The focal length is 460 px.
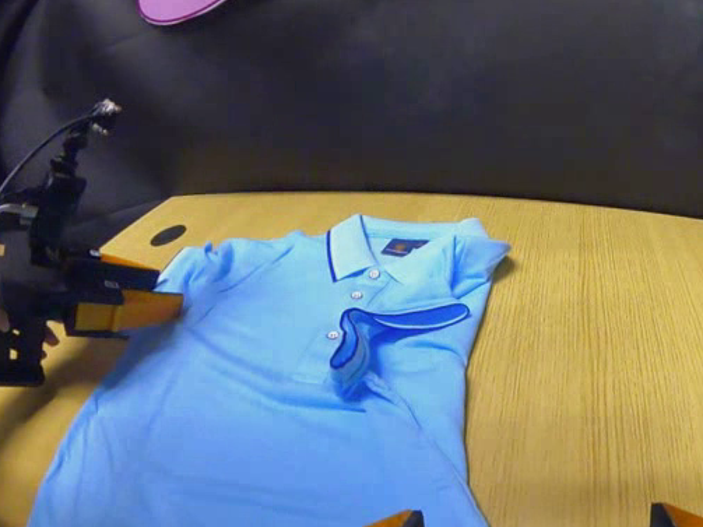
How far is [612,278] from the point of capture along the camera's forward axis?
347mm

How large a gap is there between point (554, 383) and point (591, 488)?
0.089m

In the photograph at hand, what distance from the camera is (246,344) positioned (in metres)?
0.366

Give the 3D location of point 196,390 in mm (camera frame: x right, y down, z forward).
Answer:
(-129, 101, 323)

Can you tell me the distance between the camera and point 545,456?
0.212 metres

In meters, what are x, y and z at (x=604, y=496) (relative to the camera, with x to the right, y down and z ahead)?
(0.124, 0.142, 0.177)

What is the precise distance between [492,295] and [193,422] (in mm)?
264

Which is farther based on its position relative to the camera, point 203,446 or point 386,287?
point 386,287

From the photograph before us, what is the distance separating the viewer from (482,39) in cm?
42.0

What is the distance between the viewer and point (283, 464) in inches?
9.77

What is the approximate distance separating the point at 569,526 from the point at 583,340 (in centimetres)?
16.2

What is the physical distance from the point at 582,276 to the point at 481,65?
28.7cm

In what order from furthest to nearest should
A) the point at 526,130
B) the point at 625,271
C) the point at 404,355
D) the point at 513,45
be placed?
the point at 526,130
the point at 513,45
the point at 625,271
the point at 404,355

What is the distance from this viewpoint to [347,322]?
294mm

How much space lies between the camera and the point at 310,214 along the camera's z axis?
1.908 feet

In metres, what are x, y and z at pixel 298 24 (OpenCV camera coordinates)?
(-0.105, -0.336, 0.491)

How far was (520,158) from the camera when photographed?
0.486 m

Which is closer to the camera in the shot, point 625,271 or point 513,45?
point 625,271

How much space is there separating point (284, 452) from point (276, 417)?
0.032 metres

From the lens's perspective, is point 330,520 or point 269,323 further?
point 269,323

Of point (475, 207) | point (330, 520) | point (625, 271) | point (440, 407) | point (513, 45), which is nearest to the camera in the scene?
point (330, 520)

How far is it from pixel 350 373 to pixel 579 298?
8.10 inches

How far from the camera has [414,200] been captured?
0.561m
